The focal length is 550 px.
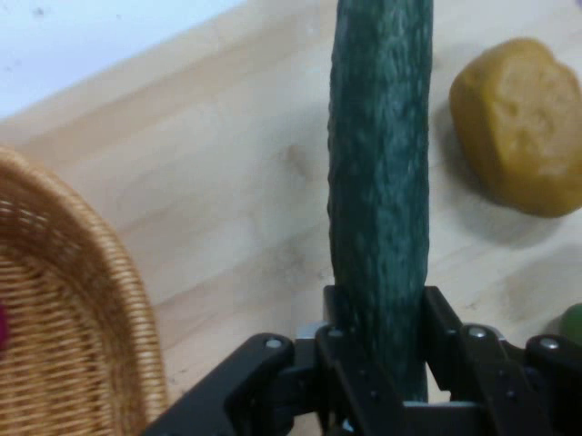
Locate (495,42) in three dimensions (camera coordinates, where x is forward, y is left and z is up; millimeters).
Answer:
(325, -119, 103)

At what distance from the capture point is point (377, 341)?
6.29 inches

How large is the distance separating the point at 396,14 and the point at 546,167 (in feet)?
0.461

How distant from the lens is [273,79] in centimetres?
32.3

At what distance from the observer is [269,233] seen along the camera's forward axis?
1.004ft

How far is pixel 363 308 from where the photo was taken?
16.2cm

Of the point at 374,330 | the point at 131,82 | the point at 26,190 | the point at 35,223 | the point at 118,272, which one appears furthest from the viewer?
the point at 131,82

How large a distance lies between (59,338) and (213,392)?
216 mm

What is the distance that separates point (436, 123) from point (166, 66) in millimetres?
161

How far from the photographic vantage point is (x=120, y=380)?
0.283m

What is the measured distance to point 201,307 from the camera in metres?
0.300

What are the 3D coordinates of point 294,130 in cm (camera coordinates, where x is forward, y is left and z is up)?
(31.6, -0.1, 5.0)

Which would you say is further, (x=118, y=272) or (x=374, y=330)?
(x=118, y=272)

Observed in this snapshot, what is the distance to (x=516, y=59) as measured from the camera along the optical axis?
0.884 ft

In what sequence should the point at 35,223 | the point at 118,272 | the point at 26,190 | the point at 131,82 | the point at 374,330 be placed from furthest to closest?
1. the point at 131,82
2. the point at 35,223
3. the point at 26,190
4. the point at 118,272
5. the point at 374,330

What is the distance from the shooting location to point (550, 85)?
0.877 feet

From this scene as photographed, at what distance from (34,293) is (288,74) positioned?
0.614 ft

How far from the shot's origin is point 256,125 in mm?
318

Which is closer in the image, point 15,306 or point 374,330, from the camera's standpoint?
point 374,330

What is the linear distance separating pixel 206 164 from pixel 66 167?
3.15 inches

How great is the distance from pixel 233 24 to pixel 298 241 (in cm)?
13.8

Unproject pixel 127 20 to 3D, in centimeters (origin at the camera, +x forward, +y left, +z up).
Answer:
(33.7, 9.9, 12.0)

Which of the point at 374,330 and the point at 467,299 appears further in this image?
the point at 467,299
